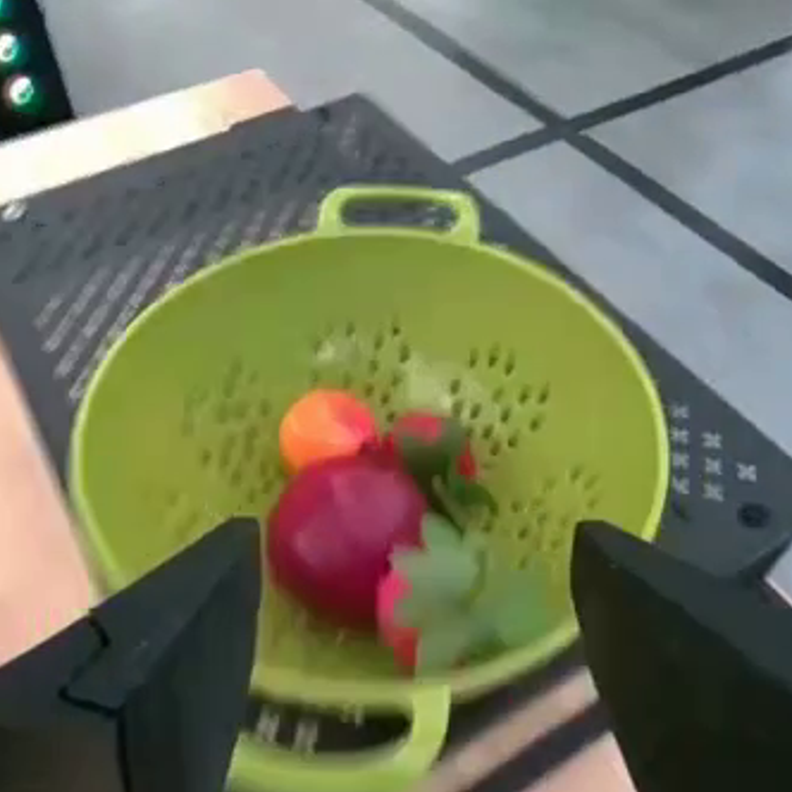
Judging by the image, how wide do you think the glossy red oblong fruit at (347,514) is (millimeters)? approx. 35 mm
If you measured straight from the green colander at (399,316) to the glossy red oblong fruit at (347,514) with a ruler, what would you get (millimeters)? approx. 84 mm
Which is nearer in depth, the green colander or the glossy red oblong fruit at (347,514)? the glossy red oblong fruit
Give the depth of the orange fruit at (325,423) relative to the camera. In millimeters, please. approx. 239 mm
